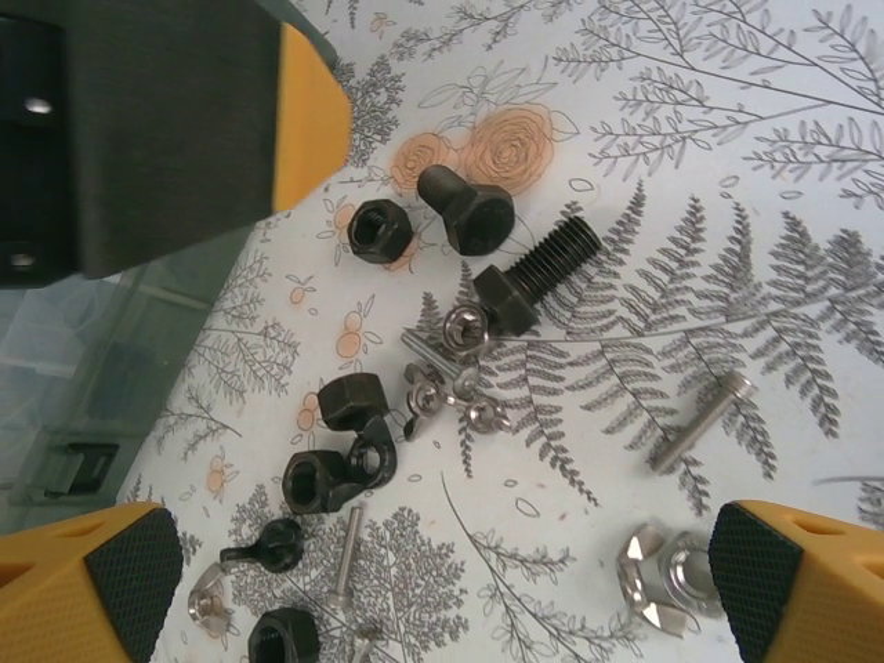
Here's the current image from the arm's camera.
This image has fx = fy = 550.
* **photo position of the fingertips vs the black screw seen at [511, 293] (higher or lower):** lower
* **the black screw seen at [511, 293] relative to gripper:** right by 20 millimetres, up by 9 millimetres, forward by 85 millimetres
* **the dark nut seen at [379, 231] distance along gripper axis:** 150 millimetres
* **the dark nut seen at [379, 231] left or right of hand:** left
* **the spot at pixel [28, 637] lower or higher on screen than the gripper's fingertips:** lower
